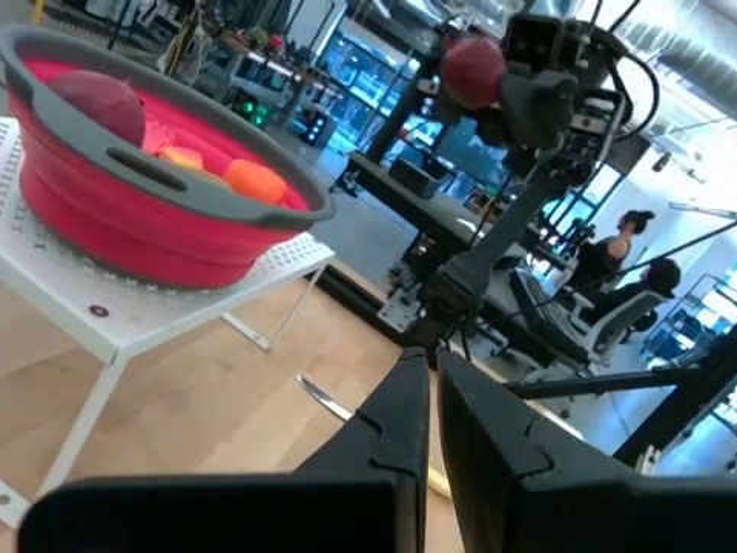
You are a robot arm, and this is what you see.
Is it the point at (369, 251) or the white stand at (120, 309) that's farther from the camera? The point at (369, 251)
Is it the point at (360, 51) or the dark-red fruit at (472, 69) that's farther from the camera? The point at (360, 51)
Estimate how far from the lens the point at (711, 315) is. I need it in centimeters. 420.0 cm
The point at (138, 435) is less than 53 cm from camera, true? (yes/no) Yes
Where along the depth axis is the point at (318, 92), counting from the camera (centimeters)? 516.5 cm
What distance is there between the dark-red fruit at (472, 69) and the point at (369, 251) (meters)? 3.637 m
